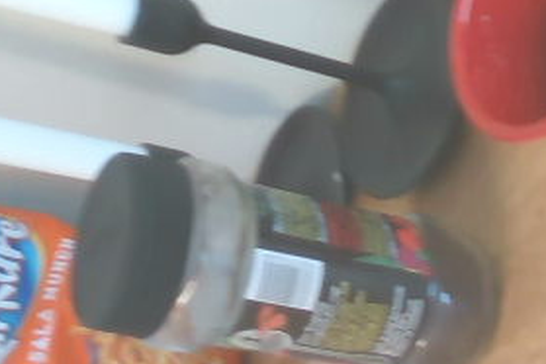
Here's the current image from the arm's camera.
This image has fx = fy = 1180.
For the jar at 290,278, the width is 5.5 cm.
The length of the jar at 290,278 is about 15.8 cm.
